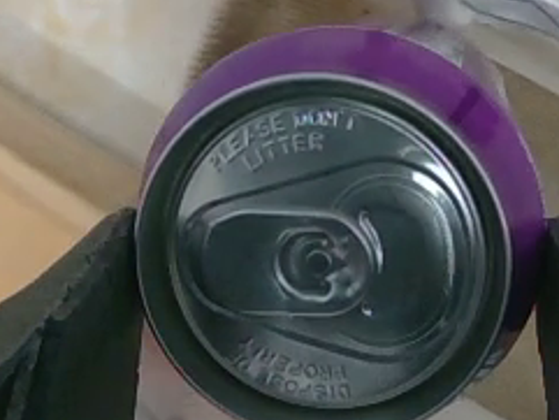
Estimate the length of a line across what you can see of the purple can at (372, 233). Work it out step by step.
Real size ~ 5.9 cm
Endpoints: (138, 233), (541, 233)
Size in the image = 541 - 138 = 403 px
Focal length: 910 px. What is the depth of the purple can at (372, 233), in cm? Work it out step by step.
Depth = focal length * real size / size in the image = 910 * 5.9 / 403 = 13.3 cm
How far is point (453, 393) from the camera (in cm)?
13.0
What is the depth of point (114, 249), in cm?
12.6
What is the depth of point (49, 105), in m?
0.383
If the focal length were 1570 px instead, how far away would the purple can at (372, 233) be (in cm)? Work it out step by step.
Depth = focal length * real size / size in the image = 1570 * 5.9 / 403 = 23.0 cm
